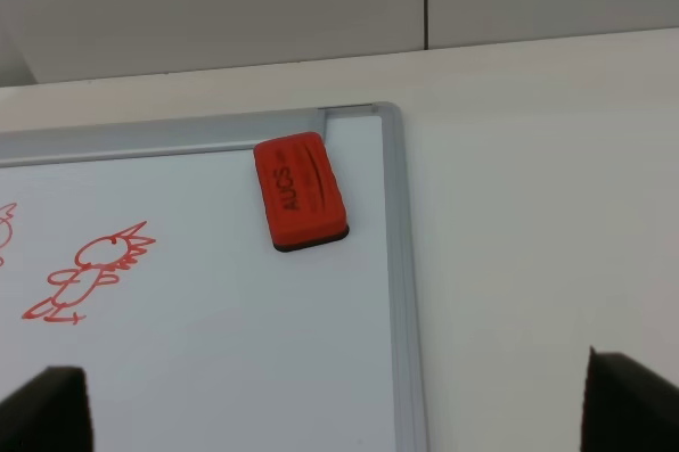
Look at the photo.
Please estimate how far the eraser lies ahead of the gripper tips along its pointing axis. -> 37.7 cm
